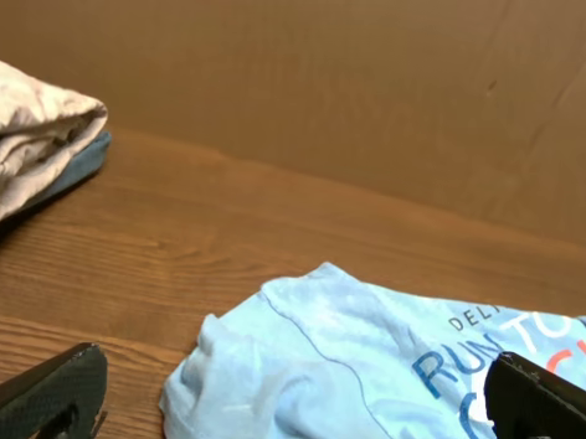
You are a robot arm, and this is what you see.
Relative to my fingers, the cloth at (x=343, y=361) is on my right.
